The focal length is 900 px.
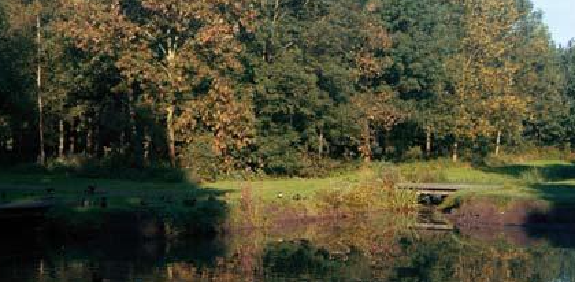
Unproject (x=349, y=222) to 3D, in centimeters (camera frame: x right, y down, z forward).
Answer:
(254, 334, 3755)

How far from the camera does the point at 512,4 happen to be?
227 ft

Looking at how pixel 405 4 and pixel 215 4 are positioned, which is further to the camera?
pixel 405 4

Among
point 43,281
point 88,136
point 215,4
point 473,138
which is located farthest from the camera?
point 473,138

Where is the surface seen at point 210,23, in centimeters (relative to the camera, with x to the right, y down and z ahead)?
(-389, -589, 4521)

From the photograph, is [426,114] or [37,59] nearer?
[37,59]

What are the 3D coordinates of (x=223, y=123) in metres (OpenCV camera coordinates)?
(-3.28, -0.88, 46.41)

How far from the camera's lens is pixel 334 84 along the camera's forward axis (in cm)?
5128

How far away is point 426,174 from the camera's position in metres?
52.2

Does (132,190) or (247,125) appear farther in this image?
(247,125)

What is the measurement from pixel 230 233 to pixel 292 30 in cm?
1962

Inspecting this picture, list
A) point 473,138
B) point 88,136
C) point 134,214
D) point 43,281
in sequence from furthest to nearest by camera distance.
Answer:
1. point 473,138
2. point 88,136
3. point 134,214
4. point 43,281

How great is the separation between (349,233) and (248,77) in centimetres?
1844

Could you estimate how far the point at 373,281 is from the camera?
24.2 metres

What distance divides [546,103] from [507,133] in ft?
26.5

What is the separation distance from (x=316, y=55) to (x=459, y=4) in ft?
64.1

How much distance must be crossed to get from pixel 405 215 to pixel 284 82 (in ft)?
43.0

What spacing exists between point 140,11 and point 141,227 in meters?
17.6

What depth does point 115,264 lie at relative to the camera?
25.7 metres

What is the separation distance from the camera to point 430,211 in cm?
4141

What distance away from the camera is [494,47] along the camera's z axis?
6487 centimetres

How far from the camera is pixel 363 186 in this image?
129ft

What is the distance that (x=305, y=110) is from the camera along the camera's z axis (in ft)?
163
